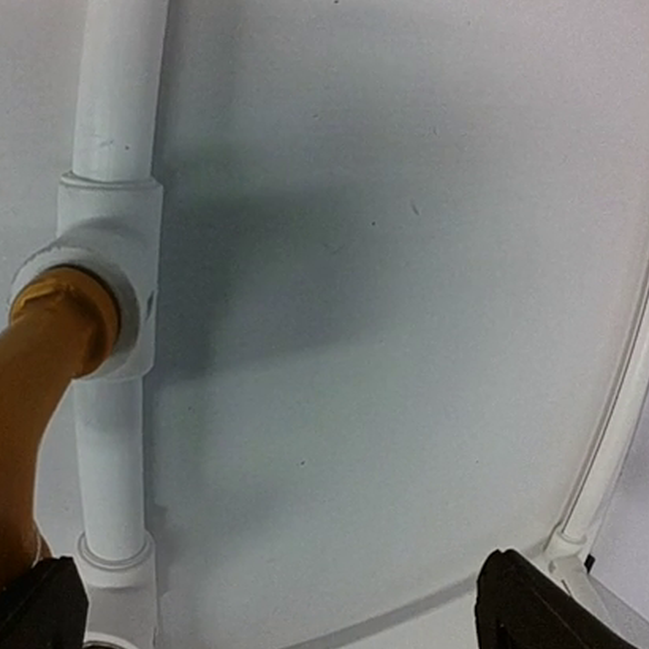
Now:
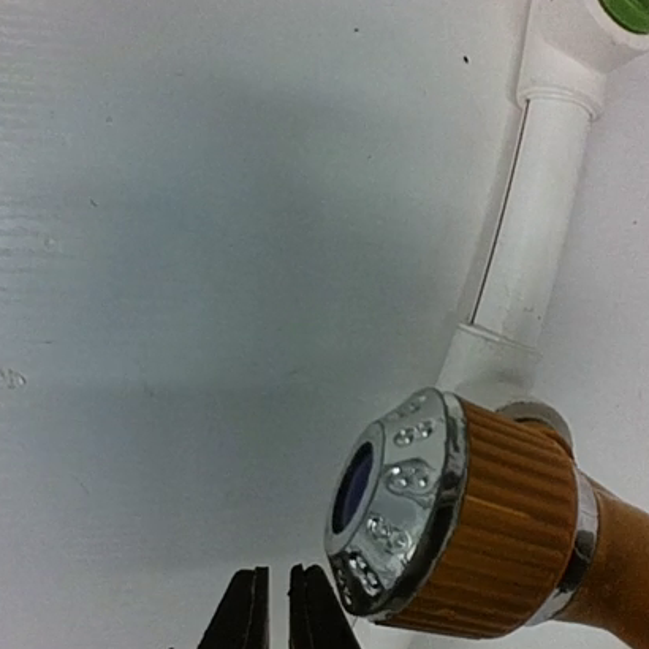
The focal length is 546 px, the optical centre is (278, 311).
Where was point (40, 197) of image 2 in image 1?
out of view
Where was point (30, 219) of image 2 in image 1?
out of view
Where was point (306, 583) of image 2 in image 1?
on the gripper
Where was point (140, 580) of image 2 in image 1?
out of view
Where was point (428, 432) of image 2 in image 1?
moved
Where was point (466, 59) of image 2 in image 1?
out of view
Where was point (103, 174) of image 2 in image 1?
out of view
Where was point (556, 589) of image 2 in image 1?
moved
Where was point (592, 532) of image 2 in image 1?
moved
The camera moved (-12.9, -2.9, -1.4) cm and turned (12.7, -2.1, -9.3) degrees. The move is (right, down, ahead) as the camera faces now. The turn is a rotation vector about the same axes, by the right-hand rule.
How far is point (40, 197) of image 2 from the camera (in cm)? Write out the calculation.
Same point in image 1: out of view, so can't triangulate
Depth: about 13.4 cm
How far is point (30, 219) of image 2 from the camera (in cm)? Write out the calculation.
Same point in image 1: out of view, so can't triangulate
Depth: about 13.4 cm
